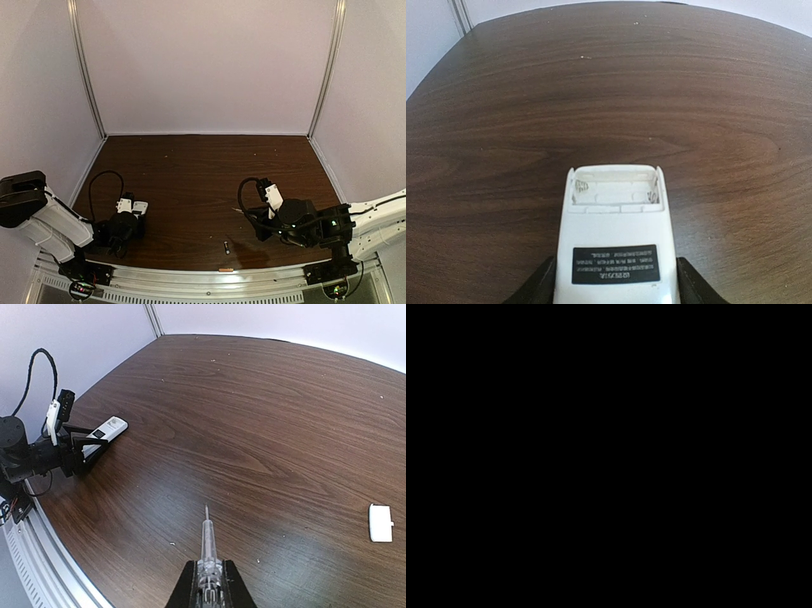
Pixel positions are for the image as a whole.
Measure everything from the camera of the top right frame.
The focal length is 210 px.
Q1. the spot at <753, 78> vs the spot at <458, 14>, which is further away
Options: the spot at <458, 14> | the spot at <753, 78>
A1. the spot at <458, 14>

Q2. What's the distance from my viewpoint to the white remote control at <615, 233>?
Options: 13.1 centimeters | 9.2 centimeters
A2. 9.2 centimeters

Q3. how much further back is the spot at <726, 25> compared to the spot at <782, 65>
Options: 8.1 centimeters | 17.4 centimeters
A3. 8.1 centimeters

